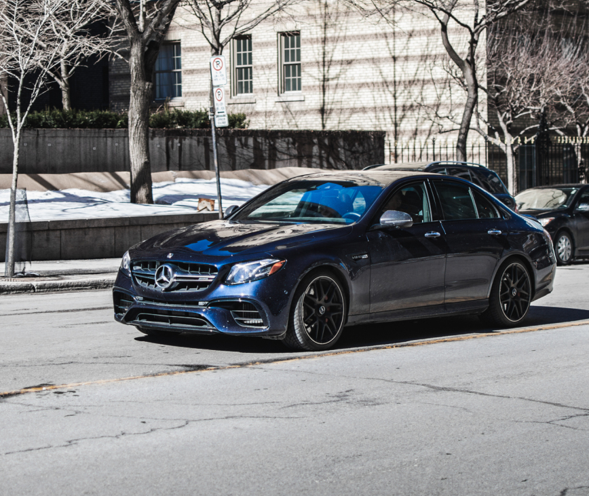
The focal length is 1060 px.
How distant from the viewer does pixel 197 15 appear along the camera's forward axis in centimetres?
3245

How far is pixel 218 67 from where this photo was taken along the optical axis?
1757 centimetres

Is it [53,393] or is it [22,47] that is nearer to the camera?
[53,393]

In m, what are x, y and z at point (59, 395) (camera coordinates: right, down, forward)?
(-1.58, 0.99, 7.14)

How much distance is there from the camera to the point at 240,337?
32.2 feet

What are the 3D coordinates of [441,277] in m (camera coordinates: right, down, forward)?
(1.39, 0.28, 10.12)

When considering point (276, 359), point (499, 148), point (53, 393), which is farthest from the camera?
point (499, 148)

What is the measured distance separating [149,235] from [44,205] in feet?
9.46

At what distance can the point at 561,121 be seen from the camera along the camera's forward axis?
37813 millimetres

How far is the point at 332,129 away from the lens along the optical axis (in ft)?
116

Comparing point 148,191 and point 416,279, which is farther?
point 148,191

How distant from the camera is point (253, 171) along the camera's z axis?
92.1 ft

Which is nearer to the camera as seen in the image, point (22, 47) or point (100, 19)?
point (22, 47)

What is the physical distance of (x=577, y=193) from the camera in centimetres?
2102

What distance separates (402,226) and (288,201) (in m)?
1.15

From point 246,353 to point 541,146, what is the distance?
22.5m

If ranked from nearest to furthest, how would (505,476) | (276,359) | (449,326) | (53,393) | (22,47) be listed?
(505,476) < (53,393) < (276,359) < (449,326) < (22,47)

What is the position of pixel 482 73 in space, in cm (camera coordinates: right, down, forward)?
(629, -583, 3559)

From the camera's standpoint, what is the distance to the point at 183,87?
40.6 m

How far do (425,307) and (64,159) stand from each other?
1572 centimetres

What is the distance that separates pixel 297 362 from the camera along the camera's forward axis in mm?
8561

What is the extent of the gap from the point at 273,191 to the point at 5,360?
3188mm

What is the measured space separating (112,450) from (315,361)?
3.13 meters
